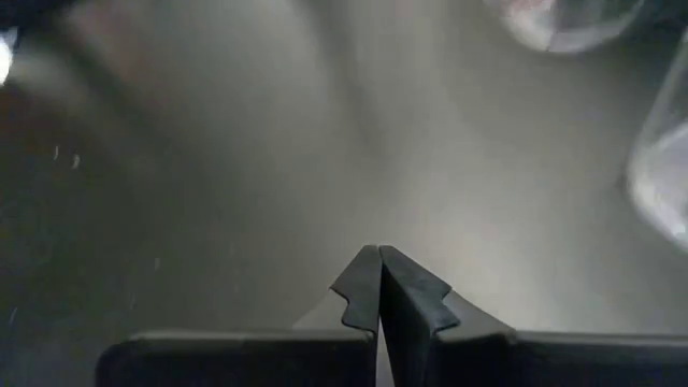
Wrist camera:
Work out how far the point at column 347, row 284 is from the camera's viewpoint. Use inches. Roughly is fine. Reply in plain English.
The point at column 347, row 284 sits 3 inches from the camera.
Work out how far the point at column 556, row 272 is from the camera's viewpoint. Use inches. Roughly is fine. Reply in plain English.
The point at column 556, row 272 sits 5 inches from the camera.
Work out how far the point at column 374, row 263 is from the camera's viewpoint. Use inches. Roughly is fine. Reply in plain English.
The point at column 374, row 263 sits 3 inches from the camera.
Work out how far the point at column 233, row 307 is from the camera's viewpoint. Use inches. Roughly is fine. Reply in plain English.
The point at column 233, row 307 sits 7 inches from the camera.
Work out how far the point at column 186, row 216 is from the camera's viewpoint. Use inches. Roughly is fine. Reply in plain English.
The point at column 186, row 216 sits 8 inches from the camera.
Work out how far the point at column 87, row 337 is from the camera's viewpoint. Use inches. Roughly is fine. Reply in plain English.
The point at column 87, row 337 sits 7 inches from the camera.
